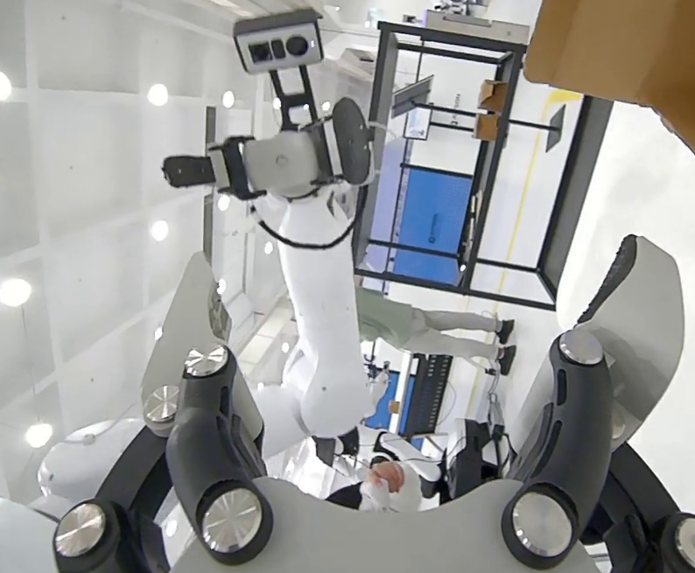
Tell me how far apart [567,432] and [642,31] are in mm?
198

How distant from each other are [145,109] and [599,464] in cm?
464.5

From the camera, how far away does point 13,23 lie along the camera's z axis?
2.93 metres

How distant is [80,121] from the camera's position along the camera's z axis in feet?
11.48

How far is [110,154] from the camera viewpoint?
3795mm

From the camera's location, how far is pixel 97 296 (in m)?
3.99

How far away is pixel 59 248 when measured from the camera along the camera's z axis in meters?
3.60

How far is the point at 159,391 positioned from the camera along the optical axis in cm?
9.4

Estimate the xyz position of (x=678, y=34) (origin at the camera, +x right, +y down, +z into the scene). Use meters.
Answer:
(0.152, -0.116, 0.161)

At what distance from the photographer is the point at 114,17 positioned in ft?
11.57

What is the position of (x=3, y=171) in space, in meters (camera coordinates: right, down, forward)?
(-2.374, -0.797, 3.104)

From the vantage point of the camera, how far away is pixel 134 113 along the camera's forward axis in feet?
12.77

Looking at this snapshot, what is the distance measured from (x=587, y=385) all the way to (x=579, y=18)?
18.5 cm

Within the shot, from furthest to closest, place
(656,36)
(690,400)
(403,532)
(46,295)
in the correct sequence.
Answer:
1. (46,295)
2. (690,400)
3. (656,36)
4. (403,532)

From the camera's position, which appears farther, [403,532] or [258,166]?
[258,166]

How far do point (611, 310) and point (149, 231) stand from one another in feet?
15.41

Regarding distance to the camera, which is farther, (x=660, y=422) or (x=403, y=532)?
(x=660, y=422)

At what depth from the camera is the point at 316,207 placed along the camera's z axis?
0.39m

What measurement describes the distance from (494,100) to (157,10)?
393.7cm

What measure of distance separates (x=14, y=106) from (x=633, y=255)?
4013mm

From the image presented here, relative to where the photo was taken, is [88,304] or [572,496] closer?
[572,496]

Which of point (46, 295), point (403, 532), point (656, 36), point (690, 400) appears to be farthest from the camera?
point (46, 295)

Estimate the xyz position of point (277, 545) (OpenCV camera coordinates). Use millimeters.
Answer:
(-10, 35, 64)
